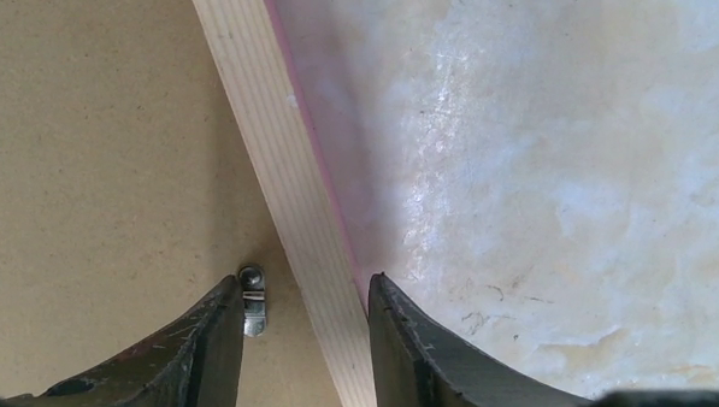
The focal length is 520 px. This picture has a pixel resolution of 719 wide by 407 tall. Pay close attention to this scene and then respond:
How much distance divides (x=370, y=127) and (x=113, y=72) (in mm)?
69

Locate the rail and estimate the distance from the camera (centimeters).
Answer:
(261, 101), 13.3 centimeters

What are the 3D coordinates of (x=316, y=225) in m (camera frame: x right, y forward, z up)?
(-0.013, 0.148, -0.006)

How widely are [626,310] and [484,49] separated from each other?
9.8 cm

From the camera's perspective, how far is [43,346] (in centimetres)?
16.2

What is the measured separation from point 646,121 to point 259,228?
0.112 m

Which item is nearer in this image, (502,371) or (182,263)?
(502,371)

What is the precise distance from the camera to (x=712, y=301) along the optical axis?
0.570 ft

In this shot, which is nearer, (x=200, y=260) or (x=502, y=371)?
(x=502, y=371)

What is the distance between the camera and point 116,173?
0.142m

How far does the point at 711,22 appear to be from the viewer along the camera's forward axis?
0.460ft

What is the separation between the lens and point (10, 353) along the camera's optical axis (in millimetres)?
162

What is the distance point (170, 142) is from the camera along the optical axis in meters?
0.140

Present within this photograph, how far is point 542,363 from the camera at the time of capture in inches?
7.04

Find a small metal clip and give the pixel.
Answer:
[253, 298]

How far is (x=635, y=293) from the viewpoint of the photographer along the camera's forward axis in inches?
6.71

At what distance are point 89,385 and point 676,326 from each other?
0.178 m

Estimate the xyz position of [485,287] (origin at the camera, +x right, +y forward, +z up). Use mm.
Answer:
(39, 166, -26)
